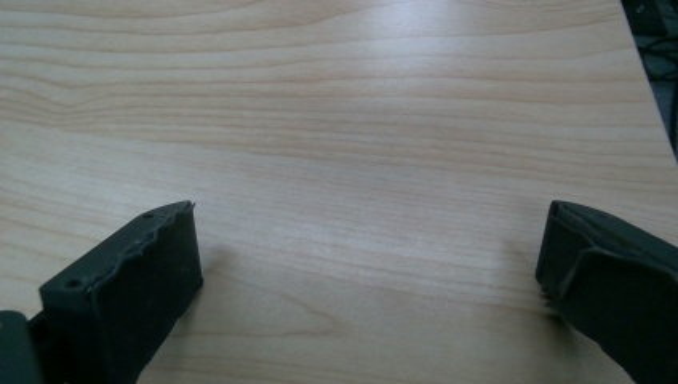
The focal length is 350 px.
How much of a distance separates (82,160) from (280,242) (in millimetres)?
75

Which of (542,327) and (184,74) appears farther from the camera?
(184,74)

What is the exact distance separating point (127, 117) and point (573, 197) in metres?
0.15

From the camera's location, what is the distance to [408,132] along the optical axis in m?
0.12

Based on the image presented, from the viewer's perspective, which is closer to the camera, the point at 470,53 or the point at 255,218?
the point at 255,218

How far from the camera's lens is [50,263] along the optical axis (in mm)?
101

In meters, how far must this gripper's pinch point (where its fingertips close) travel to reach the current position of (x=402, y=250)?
0.02

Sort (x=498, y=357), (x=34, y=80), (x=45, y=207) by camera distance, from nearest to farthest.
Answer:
(x=498, y=357), (x=45, y=207), (x=34, y=80)

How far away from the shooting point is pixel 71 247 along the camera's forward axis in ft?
0.34

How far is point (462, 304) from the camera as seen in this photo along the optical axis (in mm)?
95

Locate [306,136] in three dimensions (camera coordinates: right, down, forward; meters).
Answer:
(-0.011, -0.019, 0.120)

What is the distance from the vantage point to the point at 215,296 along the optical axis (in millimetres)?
96

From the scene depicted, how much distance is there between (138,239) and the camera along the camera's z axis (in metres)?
0.07

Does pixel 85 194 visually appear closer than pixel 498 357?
No

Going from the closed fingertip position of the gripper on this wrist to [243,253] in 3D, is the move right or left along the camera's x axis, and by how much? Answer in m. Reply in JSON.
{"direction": "left", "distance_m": 0.037}

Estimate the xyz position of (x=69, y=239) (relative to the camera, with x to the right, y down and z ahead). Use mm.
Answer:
(-81, 14, 104)

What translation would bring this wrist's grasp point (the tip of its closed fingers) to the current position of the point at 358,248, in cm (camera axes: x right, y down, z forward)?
(-0.3, 1.0, -1.0)

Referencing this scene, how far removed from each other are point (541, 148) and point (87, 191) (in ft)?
0.49

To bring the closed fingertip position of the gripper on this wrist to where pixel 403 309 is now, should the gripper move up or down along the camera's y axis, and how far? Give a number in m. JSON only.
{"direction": "down", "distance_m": 0.025}

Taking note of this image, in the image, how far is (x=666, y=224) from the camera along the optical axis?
0.342ft

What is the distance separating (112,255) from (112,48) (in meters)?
0.12

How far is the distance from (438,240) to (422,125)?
0.04 metres

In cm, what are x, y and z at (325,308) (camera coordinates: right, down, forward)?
(-0.4, 3.2, 9.5)

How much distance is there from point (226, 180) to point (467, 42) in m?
0.11

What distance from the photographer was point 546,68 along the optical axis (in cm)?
13.3

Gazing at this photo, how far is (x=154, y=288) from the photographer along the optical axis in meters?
0.07

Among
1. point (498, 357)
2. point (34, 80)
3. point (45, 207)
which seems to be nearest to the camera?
point (498, 357)
